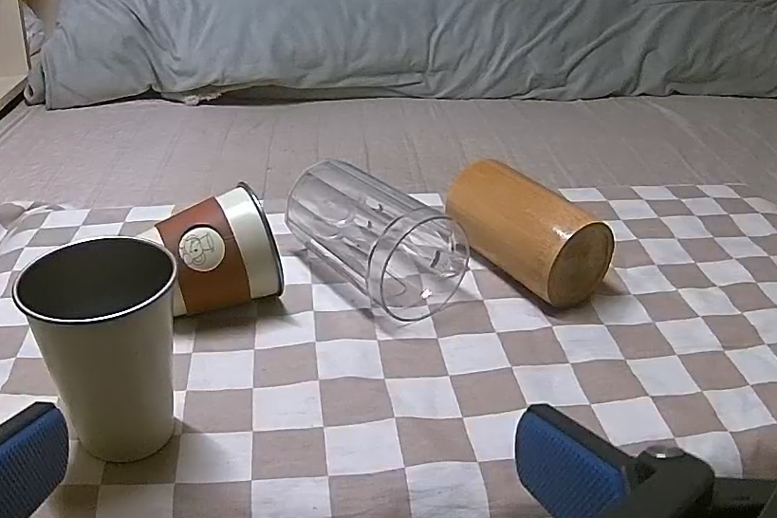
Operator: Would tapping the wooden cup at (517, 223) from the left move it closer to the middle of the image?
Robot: no
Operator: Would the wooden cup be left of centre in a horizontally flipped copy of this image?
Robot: yes
